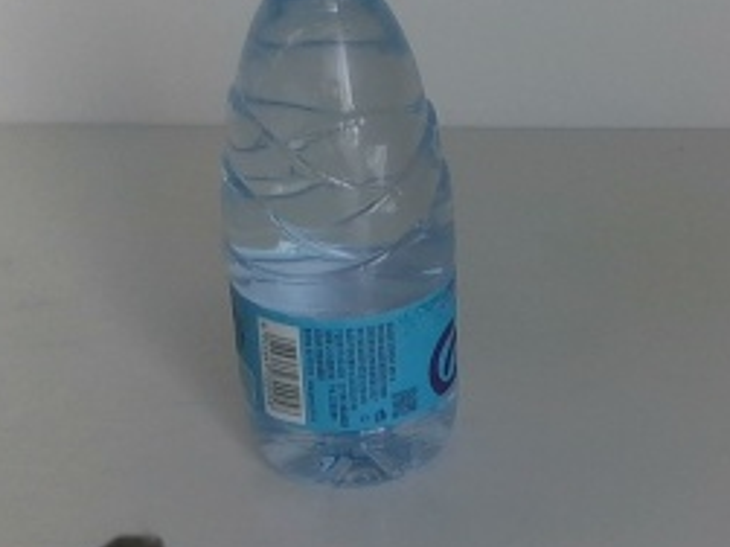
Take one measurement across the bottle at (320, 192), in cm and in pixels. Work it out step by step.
Physical span ≈ 6.3 cm
Endpoints: (222, 196), (448, 187)
Span in pixels = sqrt((448 - 222)^2 + (196 - 187)^2) = 226 px
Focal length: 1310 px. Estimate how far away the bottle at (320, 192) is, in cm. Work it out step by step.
Distance from the camera = focal length * physical span / span in pixels = 1310 * 6.3 / 226 = 36.5 cm
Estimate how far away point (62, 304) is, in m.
0.50
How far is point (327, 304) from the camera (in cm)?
35.9
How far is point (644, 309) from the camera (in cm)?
51.2
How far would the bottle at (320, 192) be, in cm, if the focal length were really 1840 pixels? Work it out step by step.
Distance from the camera = focal length * physical span / span in pixels = 1840 * 6.3 / 226 = 51.3 cm
